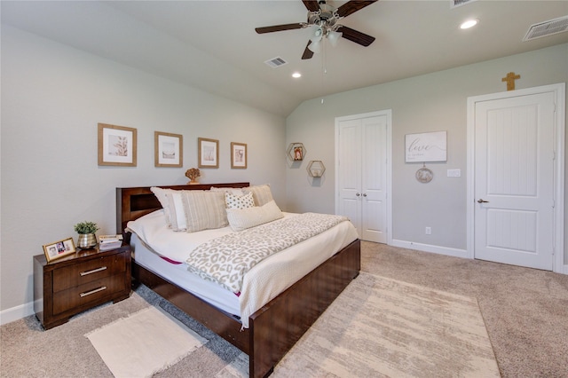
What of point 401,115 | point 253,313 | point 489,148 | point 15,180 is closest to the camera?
point 253,313

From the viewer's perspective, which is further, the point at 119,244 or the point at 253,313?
the point at 119,244

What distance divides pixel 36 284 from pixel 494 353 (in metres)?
3.67

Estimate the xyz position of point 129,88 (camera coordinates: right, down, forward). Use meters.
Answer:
(-1.82, -1.18, 2.81)

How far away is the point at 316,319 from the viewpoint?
207 cm

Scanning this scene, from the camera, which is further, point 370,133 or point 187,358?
point 370,133

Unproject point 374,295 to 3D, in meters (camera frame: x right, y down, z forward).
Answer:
(0.94, 1.11, 2.50)

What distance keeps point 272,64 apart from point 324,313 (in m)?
3.16

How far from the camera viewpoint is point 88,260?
2.16 meters

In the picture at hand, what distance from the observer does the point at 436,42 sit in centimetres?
284

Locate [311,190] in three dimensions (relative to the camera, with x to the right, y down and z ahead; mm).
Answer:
(586, 28, 5016)

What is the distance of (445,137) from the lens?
12.0ft

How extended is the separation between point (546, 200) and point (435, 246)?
56.3 inches

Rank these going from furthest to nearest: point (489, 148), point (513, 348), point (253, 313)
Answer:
point (489, 148) → point (513, 348) → point (253, 313)

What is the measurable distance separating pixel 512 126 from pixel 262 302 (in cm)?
396

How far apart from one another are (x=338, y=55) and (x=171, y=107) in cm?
233

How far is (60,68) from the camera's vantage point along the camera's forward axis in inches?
91.1

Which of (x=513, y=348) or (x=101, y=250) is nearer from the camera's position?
(x=513, y=348)

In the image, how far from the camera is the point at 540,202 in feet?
10.2

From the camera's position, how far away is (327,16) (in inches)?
78.3

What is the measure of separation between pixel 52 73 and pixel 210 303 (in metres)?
2.60

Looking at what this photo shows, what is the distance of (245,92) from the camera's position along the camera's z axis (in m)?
4.02

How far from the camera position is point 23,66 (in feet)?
6.93
